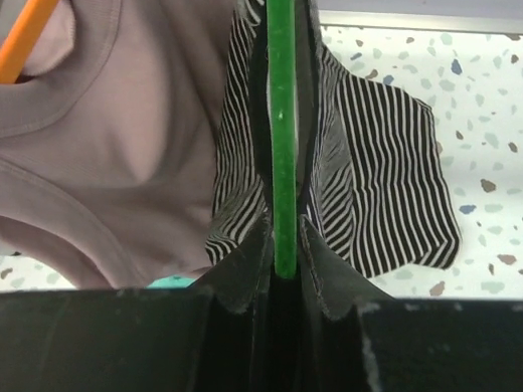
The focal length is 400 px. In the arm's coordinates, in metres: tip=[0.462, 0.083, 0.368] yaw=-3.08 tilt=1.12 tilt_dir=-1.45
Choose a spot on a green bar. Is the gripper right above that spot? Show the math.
Green bar: pixel (280, 76)
Where the gripper would land: (323, 252)
Gap right in the image: about 0.008 m, after correcting for the viewing angle (in raw pixels, the point is left of the landing spot)
Gap up in the image: about 0.026 m
Image right, in the arm's axes = (cos(yaw), sin(yaw)) = (cos(-3.08), sin(-3.08)) = (-0.998, -0.062)
Image up, in the arm's axes = (-sin(yaw), cos(yaw)) = (0.062, -0.998)
Move = gap right * image right + gap up * image up = 0.008 * (-0.998, -0.062) + 0.026 * (0.062, -0.998) = (-0.006, -0.026) m
Target = tip + move = (0.462, 0.083) + (-0.006, -0.026) = (0.456, 0.057) m
Distance to move = sqrt((-0.006)^2 + (-0.026)^2) = 0.027 m
Lined up (within 0.02 m)? 0.027 >= 0.02, so no
